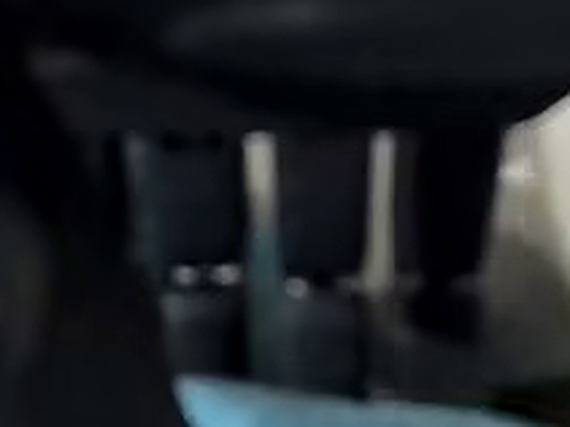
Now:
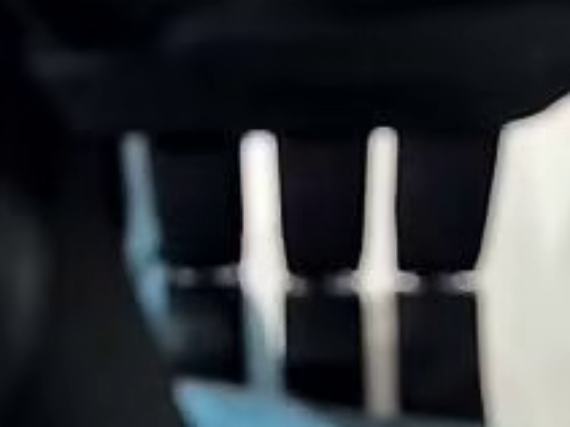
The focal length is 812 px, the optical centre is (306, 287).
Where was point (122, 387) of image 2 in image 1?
on the gripper
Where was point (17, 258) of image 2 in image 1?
on the gripper
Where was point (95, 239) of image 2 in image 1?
on the gripper
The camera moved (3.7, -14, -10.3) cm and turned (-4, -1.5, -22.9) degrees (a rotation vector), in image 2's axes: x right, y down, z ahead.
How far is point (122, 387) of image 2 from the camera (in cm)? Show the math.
Same point in image 1: it moves with the camera, so can't triangulate
Estimated depth: about 7.3 cm
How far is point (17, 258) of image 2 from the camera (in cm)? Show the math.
Same point in image 1: it moves with the camera, so can't triangulate
Estimated depth: about 6.1 cm
